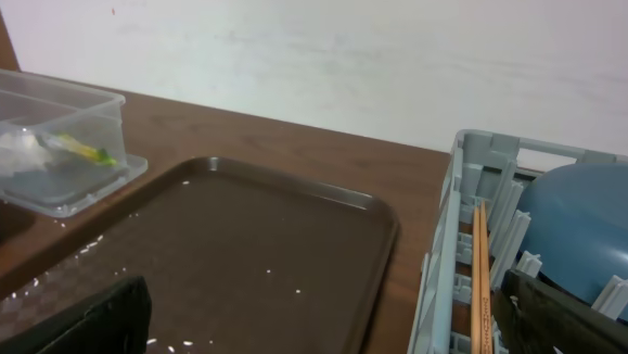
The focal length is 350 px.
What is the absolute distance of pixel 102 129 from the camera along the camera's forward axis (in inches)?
16.76

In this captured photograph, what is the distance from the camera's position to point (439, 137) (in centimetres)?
58.9

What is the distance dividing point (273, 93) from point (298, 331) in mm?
479

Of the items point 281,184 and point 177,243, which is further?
point 281,184

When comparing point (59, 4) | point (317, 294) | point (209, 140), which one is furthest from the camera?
point (59, 4)

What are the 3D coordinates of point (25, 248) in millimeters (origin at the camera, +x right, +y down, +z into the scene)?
(-285, 70, 348)

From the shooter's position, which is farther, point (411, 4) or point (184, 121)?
point (184, 121)

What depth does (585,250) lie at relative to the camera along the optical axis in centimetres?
26.3

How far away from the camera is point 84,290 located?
0.30 meters

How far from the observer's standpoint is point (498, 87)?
0.53 meters

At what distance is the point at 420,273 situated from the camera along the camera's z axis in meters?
0.35

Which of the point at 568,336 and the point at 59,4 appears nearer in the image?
the point at 568,336

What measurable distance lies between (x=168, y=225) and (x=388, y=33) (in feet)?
1.39

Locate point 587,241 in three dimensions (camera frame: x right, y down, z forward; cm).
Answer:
(20.9, 4.9, 26.5)

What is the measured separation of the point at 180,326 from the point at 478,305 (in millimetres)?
243

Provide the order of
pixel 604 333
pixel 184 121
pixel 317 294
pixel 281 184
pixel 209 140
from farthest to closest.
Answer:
pixel 184 121, pixel 209 140, pixel 281 184, pixel 317 294, pixel 604 333

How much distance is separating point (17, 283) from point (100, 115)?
0.650ft

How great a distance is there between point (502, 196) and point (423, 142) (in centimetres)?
21.2

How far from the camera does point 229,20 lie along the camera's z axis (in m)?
0.63

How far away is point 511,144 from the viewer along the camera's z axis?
408mm

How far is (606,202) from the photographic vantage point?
0.29 metres

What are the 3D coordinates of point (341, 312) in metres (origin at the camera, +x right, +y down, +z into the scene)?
(0.023, 0.115, 0.299)

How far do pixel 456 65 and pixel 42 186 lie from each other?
0.57 metres
